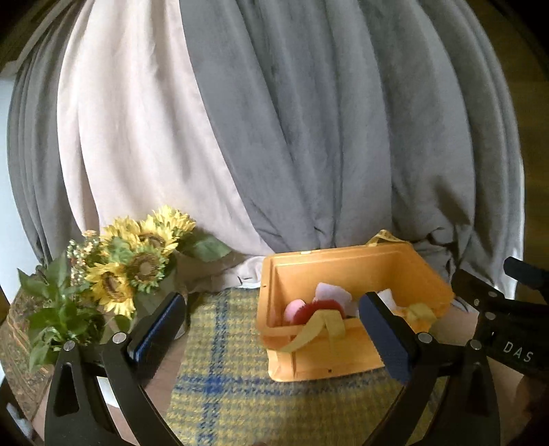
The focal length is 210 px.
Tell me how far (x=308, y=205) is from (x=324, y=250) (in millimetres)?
96

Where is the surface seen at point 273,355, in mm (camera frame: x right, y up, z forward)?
(3, -194, 295)

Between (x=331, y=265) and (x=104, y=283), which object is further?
(x=331, y=265)

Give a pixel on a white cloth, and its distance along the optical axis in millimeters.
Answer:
[331, 292], 364 millimeters

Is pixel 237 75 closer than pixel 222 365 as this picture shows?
Yes

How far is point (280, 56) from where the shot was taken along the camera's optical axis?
0.888ft

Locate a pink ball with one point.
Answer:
[295,309]

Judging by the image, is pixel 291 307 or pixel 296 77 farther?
pixel 291 307

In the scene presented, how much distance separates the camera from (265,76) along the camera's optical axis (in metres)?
0.301

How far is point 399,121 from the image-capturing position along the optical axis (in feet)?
1.097

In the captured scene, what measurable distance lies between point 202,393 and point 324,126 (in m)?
0.526

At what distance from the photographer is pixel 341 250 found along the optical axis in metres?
0.386

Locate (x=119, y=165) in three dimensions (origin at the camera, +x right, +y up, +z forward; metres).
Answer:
(-0.337, 0.150, 0.360)

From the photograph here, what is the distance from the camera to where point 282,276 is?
40.0cm

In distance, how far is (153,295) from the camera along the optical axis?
31.6 cm

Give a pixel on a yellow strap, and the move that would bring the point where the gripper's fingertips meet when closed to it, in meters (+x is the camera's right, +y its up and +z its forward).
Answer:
(323, 326), offset (0.059, -0.073, 0.092)

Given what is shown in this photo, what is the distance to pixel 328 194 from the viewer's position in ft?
1.341

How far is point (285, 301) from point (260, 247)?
163mm

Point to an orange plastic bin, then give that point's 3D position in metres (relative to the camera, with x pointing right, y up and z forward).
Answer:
[343, 264], at (0.138, -0.060, 0.388)

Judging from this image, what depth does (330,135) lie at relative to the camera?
14.28 inches

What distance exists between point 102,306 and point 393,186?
0.629m
